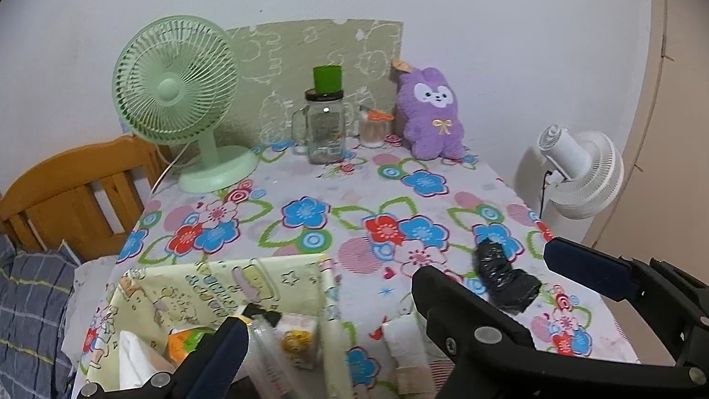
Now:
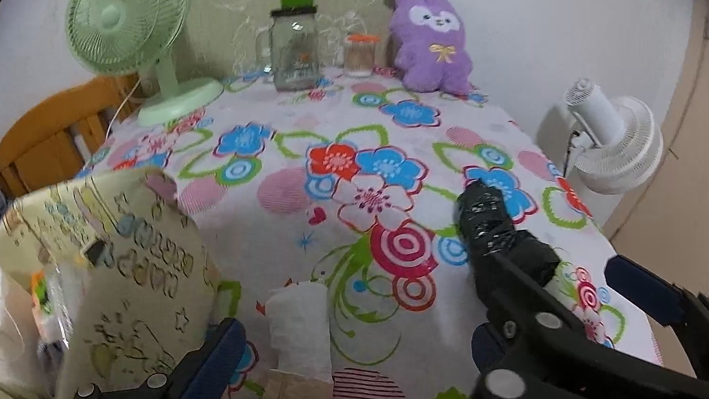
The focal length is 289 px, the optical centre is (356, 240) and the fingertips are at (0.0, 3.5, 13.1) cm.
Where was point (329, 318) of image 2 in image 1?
[420, 335]
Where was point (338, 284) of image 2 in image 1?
[416, 315]
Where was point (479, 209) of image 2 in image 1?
[489, 258]
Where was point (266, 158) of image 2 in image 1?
[333, 229]
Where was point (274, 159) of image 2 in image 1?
[340, 231]
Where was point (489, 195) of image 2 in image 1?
[495, 249]
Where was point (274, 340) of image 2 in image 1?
[393, 352]
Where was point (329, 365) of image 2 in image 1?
[427, 360]
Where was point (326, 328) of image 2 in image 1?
[420, 340]
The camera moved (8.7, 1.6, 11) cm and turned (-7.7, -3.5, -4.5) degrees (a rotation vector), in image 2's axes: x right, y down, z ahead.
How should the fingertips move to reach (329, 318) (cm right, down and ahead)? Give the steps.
Match in image 1: (420, 335)
Lens distortion: small
Corrected for the turn = (420, 335) rotated by (7.7, 3.5, 4.5) degrees = (430, 300)
Parallax in x = 430 - 329 = 101 px
Pixels from centre = 430 - 356 = 74 px
Depth = (focal length * move right - pixels from centre * move ahead) / parallax = (289 * 8.7 - 74 * 11) / 101 = (2514.3 - 814) / 101 = 1700.3 / 101 = 16.8 cm
Right of the camera ≈ -1.6 cm
Down from the camera ≈ 4.7 cm
From the fingertips = (right, down, depth) - fingertips = (-1.6, 4.7, 16.8) - (0.0, 3.5, 13.1) = (-1.6, 1.2, 3.7) cm
Between the fingers? no
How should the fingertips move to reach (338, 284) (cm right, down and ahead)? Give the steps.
Match in image 1: (416, 315)
Lens distortion: small
Corrected for the turn = (416, 315) rotated by (7.7, 3.5, 4.5) degrees = (428, 281)
Parallax in x = 428 - 338 = 90 px
Pixels from centre = 428 - 356 = 72 px
Depth = (focal length * move right - pixels from centre * move ahead) / parallax = (289 * 8.7 - 72 * 11) / 90 = (2514.3 - 792) / 90 = 1722.3 / 90 = 19.1 cm
Right of the camera = (x - centre x) * depth / focal length = (338 - 356) * 19.1 / 289 = -1.2 cm
Down from the camera = (y - centre y) * depth / focal length = (284 - 240) * 19.1 / 289 = 2.9 cm
From the fingertips = (right, down, depth) - fingertips = (-1.2, 2.9, 19.1) - (0.0, 3.5, 13.1) = (-1.2, -0.6, 6.0) cm
Between the fingers? no
